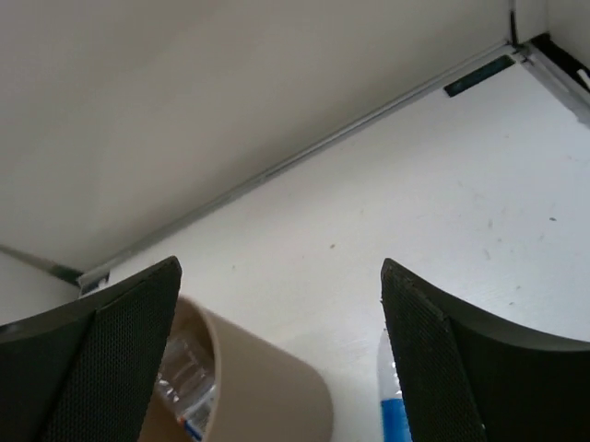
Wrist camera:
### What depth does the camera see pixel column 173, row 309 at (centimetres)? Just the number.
14.3

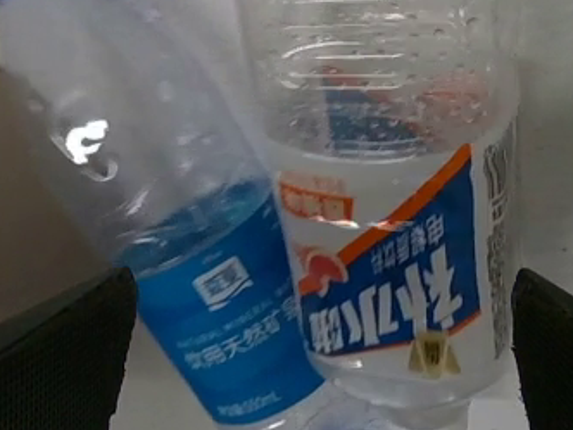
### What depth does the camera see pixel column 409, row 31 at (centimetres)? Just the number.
20.2

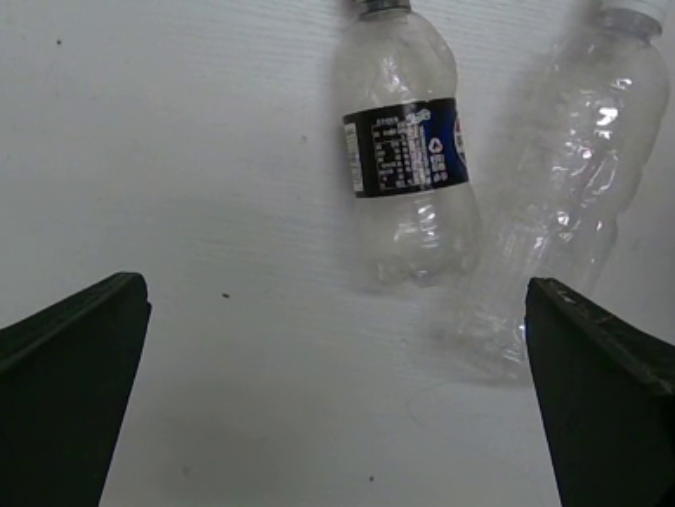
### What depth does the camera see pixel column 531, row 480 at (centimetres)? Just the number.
40.5

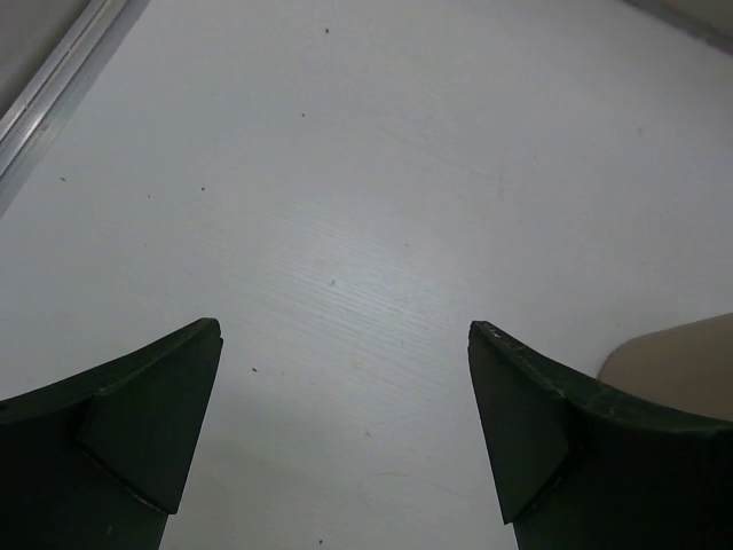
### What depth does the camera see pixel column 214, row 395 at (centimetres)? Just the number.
33.9

